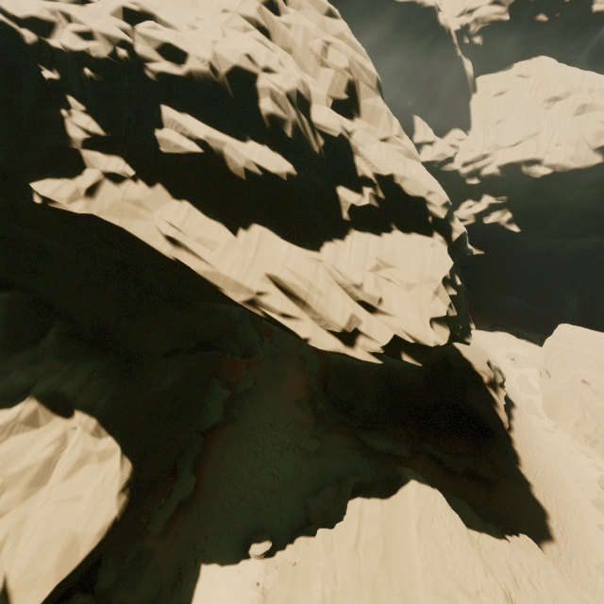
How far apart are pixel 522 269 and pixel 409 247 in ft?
173

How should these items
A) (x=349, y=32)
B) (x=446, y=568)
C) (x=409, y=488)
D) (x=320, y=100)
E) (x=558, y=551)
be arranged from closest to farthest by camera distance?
(x=446, y=568), (x=409, y=488), (x=320, y=100), (x=349, y=32), (x=558, y=551)

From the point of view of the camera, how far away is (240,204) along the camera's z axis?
13.0 meters

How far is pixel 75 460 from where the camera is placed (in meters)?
12.1

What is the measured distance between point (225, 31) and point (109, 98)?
5.66m

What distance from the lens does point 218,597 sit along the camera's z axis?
45.0 feet

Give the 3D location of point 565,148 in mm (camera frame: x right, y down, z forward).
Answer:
(39960, -23232, 45750)

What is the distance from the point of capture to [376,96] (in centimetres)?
1658

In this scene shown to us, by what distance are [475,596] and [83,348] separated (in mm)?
19236

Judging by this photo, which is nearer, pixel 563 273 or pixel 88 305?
pixel 88 305

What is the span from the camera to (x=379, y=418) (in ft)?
85.3

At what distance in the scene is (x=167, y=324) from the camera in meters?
15.2

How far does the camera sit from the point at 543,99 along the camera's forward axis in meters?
48.4

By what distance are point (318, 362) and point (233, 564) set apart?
17.8 meters

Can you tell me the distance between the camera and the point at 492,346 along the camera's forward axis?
51.4 meters

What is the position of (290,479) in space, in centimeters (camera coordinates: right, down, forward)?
(-80, 1206, 2047)

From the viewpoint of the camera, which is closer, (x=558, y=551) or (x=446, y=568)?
(x=446, y=568)

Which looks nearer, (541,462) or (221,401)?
(221,401)

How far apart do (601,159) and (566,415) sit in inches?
1580

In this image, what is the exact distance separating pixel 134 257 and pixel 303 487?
57.8ft

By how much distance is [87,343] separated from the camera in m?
14.9

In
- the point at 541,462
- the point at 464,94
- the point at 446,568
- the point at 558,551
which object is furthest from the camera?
the point at 464,94

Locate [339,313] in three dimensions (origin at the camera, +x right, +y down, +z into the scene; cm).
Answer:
(151, 48, 1227)
